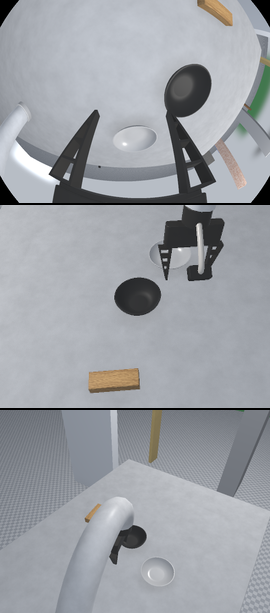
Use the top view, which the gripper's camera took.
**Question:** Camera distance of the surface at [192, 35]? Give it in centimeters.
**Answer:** ~15.8 centimeters

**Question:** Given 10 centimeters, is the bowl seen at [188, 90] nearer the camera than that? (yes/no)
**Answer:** no

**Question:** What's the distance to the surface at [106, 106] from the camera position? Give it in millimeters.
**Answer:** ~236 millimeters

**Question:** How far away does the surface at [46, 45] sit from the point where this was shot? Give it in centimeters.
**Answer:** ~12.9 centimeters

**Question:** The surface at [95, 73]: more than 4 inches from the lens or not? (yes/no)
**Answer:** yes

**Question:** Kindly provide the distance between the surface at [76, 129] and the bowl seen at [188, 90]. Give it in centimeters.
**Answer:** ~36.5 centimeters

